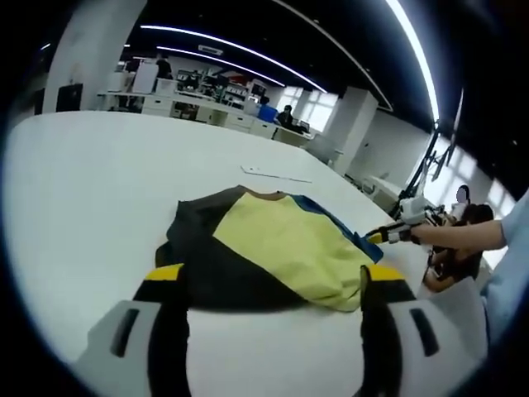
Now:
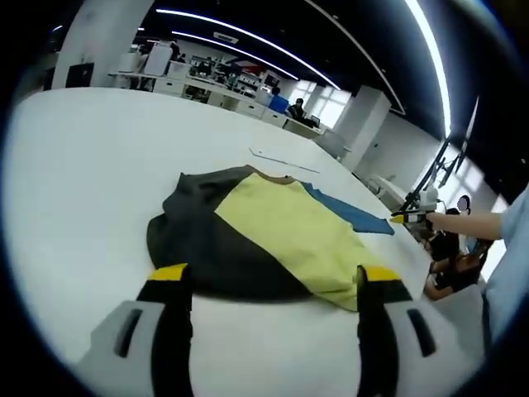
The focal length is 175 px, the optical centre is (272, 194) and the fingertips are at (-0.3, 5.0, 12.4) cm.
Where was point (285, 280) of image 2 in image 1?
[279, 292]
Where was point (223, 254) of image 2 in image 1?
[221, 273]
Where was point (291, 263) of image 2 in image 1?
[285, 276]
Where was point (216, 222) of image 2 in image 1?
[215, 244]
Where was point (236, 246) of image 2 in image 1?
[233, 265]
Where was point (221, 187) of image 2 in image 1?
[216, 210]
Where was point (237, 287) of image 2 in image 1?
[237, 301]
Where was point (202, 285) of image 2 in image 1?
[200, 301]
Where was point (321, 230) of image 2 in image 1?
[313, 241]
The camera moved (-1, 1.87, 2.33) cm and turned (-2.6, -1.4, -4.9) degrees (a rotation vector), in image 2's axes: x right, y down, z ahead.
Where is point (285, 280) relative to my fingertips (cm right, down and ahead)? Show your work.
Match in image 1: (279, 292)
Lens distortion: significant, but it mostly cancels in the depth
Corrected for the turn = (279, 292) rotated by (2.6, 1.4, 4.9) degrees = (275, 282)
Parallax in x = 275 - 285 = -10 px
Pixels from centre = 275 - 272 = 3 px
Depth = (focal length × move right - pixels from centre × move ahead) / parallax = (175 × (-1) - 3 × 2.33) / (-10) = (-175 - 6.99) / (-10) = -181.99 / (-10) = 18.2 cm
Right of the camera ≈ 1.4 cm
Down from the camera ≈ 9.9 cm
Offset = (right, down, depth) - fingertips = (1.4, 9.9, 18.2) - (-0.3, 5.0, 12.4) = (1.7, 4.9, 5.8) cm
Would the fingertips close on that exact spot? no
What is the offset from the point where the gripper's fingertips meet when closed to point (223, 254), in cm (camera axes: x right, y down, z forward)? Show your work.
Match in image 1: (221, 273)
Lens distortion: small
Corrected for the turn = (221, 273) rotated by (2.6, 1.4, 4.9) degrees = (220, 259)
Parallax in y = 259 - 254 = 5 px, too small to triangulate
Depth ≈ 17.0 cm
Right of the camera ≈ -5.1 cm
Down from the camera ≈ 6.3 cm
Offset = (right, down, depth) - fingertips = (-5.1, 6.3, 17.0) - (-0.3, 5.0, 12.4) = (-4.8, 1.3, 4.6) cm
Would the fingertips close on that exact spot? no
